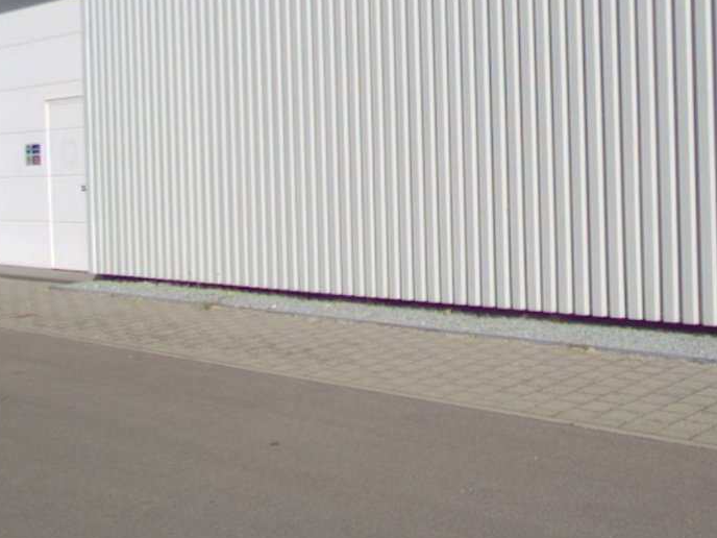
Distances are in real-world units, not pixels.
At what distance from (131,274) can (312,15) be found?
398 centimetres

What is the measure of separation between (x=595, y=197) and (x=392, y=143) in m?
2.07

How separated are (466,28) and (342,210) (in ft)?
6.87

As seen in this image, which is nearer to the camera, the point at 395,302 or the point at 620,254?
the point at 620,254

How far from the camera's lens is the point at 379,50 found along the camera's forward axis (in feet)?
29.4

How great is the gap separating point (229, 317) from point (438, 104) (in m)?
2.62

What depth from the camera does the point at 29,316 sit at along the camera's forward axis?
34.0 ft

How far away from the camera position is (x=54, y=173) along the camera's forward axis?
14290mm

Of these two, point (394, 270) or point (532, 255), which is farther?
point (394, 270)

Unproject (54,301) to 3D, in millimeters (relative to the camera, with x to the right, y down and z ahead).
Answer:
(-3169, 314, 11291)

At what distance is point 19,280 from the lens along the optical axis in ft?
45.9

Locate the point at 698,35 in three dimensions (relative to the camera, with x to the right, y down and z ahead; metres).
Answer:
(2.33, -1.55, 6.86)

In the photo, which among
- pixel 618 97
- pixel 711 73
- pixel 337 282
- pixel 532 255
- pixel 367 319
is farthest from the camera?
pixel 337 282

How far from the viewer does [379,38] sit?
895 cm

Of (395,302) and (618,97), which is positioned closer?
(618,97)

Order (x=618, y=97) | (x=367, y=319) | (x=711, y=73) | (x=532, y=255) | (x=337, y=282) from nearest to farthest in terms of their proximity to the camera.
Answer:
(x=711, y=73), (x=618, y=97), (x=532, y=255), (x=367, y=319), (x=337, y=282)

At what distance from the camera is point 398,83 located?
883 cm

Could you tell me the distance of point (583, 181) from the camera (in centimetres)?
764

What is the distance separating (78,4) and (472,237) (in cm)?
759

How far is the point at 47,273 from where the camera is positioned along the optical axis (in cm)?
1444

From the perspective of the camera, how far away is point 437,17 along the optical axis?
8.47 meters

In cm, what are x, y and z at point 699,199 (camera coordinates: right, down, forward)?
(234, -46, 696)

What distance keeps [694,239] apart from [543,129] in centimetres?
149
